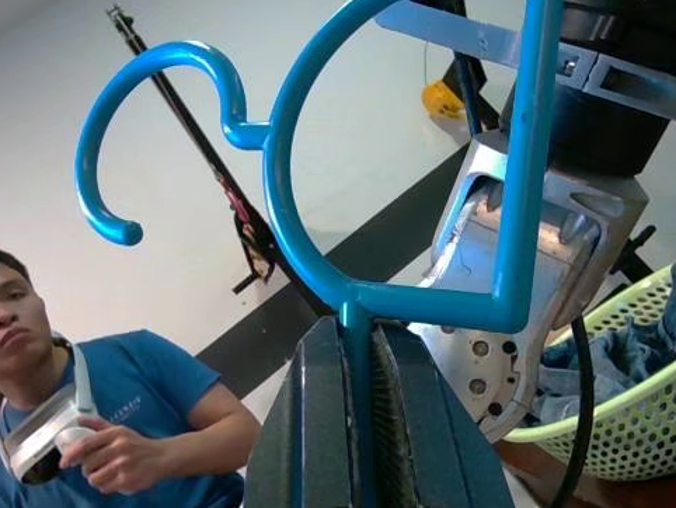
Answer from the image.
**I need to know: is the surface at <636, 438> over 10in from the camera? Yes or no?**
Yes

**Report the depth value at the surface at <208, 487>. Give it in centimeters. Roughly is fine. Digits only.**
102

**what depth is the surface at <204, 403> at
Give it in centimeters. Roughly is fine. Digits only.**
107

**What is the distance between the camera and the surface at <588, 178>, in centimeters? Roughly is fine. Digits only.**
20

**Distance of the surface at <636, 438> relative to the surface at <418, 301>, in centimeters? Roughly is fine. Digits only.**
45

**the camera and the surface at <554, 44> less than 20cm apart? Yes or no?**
Yes

